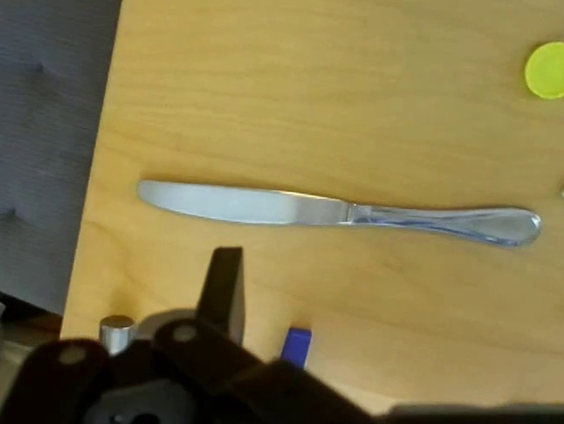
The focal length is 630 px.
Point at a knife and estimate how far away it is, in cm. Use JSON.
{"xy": [302, 208], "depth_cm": 38.9}
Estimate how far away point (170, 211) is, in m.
0.396
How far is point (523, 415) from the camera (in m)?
0.096
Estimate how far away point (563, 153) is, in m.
0.381
